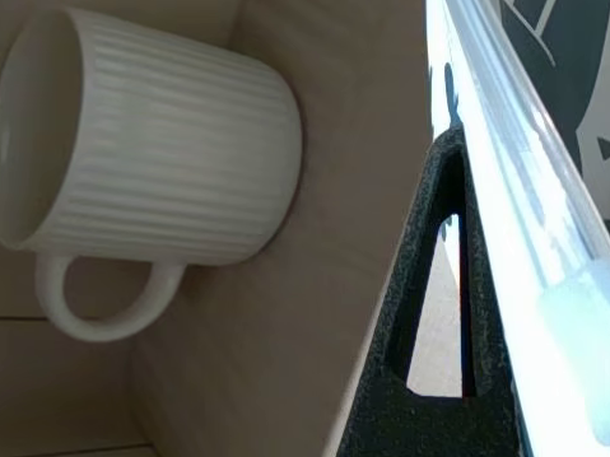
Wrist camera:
- Quick one: the spot at [585, 56] nearer the lens than the spot at [113, 183]?
- Yes.
- How much distance lies between the spot at [219, 238] and the spot at [585, 56], point to point? Tell me briefly.
- roughly 0.223 m
- Would you say the spot at [117, 33] lies more than 0.22 m from where the camera is?
- Yes.
- Quick one: depth of the spot at [93, 147]? Tell me briefly.
- That's 0.288 m.
- Is it more than 0.44 m from the camera to the spot at [219, 238]?
- No.
